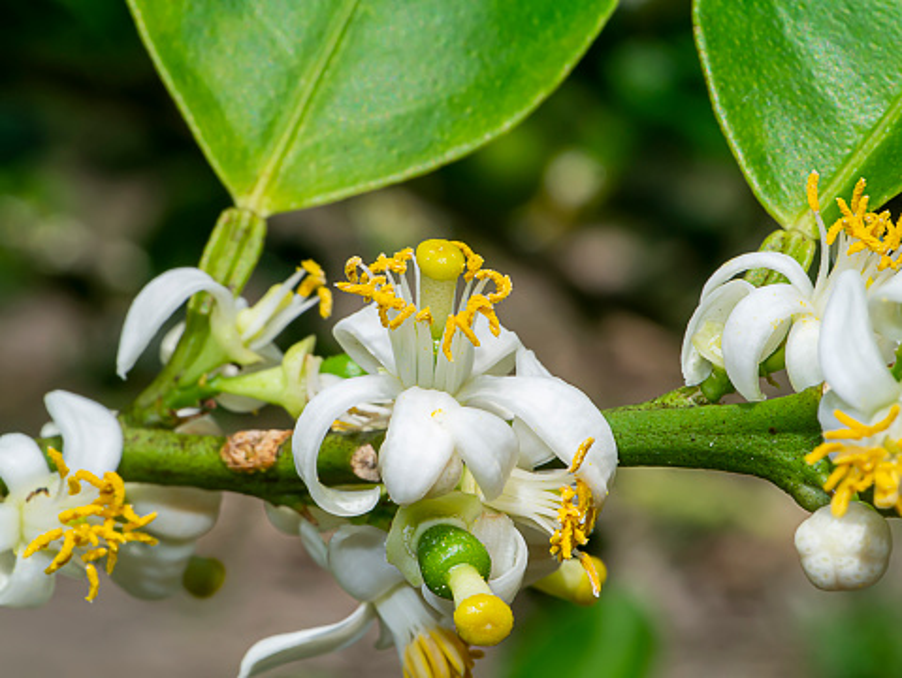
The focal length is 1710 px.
### From this vantage point, how far off is the white flower with yellow stamen @ (447,385)?
The camera is separated from the white flower with yellow stamen @ (447,385) by 11.6 cm.

### What's the camera's distance to the green fruit @ (449,556)?
The green fruit @ (449,556) sits 10.8 cm from the camera.

### whats closer to the camera the flower petal @ (552,420) or the surface at (390,68)
The flower petal @ (552,420) and the surface at (390,68) differ in depth, and the closer of them is the flower petal @ (552,420).

### what is distance of the flower center @ (430,289) to the camera
The distance from the camera to the flower center @ (430,289) is 11.6 cm.

### Find the real distance, not the image one, between the flower petal @ (552,420) and the flower center @ (430,289).
In the real scene, the flower petal @ (552,420) and the flower center @ (430,289) are separated by 1.3 cm, point to point.

